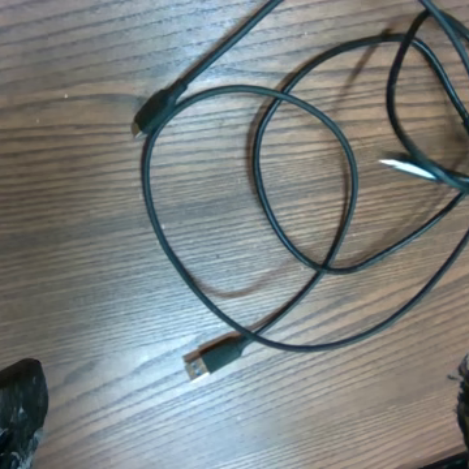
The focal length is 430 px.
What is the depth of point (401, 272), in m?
0.316
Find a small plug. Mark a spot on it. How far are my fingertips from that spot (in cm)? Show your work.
Where the fingertips would meet: at (253, 385), depth ≈ 9.5 cm
Small plug: at (218, 353), depth ≈ 28.7 cm
Ahead = object depth - fingertip depth = 28.7 - 9.5 = 19.2 cm
Right of the fingertips ≈ -2.6 cm
Down from the fingertips ≈ 4.6 cm
Total distance = √(ahead² + right² + down²) = √(19.2² + (-2.6)² + 4.6²) = 19.9 cm
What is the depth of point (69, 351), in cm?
26.6
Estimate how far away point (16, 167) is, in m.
0.224
